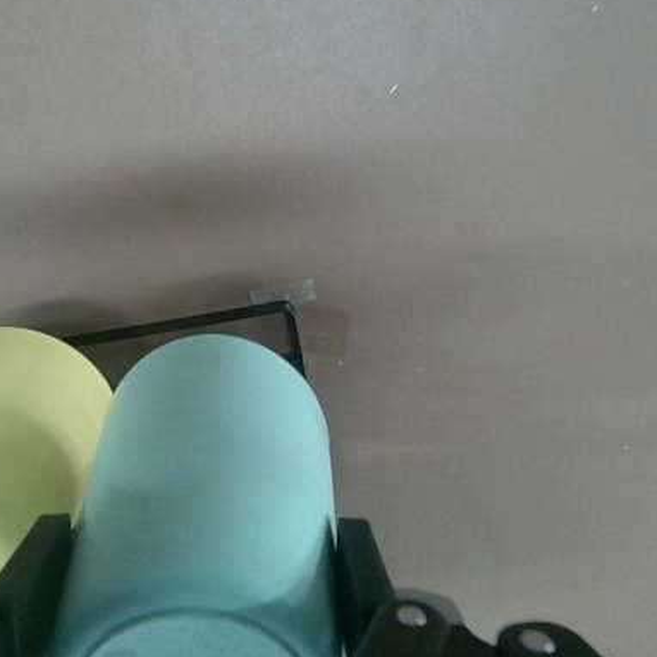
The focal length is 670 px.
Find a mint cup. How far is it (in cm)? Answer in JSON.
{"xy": [196, 528], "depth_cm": 13.0}
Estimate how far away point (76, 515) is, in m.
0.202
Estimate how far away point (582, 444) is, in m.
0.344
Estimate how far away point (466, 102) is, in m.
0.293
